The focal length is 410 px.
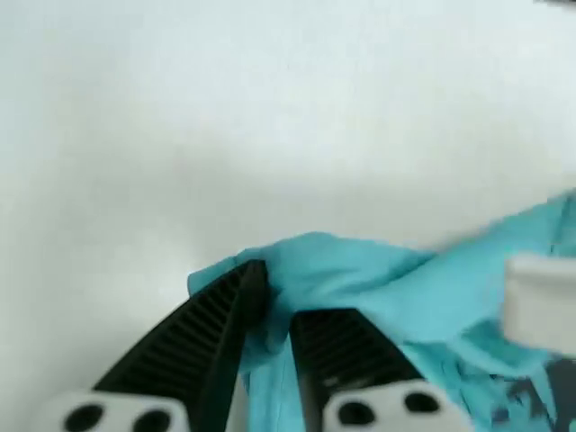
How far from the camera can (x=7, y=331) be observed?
26.6 centimetres

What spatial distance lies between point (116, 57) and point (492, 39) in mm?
281

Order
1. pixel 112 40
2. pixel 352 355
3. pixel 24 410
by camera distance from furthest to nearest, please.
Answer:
pixel 112 40 → pixel 24 410 → pixel 352 355

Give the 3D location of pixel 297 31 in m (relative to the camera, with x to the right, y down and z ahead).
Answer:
(0.008, -0.139, 0.309)

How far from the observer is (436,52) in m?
0.295

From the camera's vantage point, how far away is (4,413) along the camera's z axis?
252 mm

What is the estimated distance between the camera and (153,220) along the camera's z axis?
0.911ft

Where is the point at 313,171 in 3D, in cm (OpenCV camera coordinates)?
(1.8, -3.0, 27.8)

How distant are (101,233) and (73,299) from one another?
0.151 ft

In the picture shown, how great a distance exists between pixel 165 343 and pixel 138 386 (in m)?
0.014

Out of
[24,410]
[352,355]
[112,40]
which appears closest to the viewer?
[352,355]

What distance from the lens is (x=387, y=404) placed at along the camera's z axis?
7.4cm

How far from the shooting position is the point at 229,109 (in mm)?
296

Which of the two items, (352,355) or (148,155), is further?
(148,155)

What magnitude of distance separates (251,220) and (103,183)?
0.363ft

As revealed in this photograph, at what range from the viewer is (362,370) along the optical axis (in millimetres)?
88

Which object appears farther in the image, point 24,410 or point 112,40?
point 112,40

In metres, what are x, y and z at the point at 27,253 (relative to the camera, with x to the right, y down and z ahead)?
(-0.178, 0.026, 0.280)

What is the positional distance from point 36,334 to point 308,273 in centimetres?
22.6

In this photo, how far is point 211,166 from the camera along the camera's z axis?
0.935 feet

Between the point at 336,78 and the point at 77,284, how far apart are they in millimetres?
228

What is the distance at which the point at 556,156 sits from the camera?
26.8 centimetres
